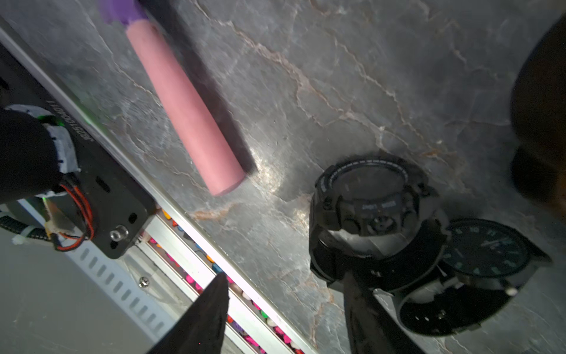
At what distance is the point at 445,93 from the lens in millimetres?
113

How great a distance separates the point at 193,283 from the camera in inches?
7.12

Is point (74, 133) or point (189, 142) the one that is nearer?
point (189, 142)

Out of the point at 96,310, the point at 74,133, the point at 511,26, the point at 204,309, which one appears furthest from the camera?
the point at 96,310

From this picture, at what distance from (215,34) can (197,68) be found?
0.077 feet

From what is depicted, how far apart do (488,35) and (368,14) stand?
6.3cm

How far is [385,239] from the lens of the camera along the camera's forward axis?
136 mm

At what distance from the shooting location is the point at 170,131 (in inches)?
5.87

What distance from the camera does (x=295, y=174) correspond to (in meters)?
0.139

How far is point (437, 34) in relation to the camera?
108 mm

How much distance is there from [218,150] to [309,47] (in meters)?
0.080

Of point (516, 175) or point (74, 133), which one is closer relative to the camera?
point (516, 175)

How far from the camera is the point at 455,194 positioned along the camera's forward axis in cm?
12.4

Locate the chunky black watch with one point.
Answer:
(367, 202)

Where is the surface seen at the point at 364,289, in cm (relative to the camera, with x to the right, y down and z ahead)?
(3.4, 4.6, 8.3)

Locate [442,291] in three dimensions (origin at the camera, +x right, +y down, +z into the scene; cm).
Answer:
(11.1, 7.8, 13.9)

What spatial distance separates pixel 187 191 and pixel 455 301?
202mm

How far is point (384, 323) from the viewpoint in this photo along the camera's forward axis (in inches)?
2.63
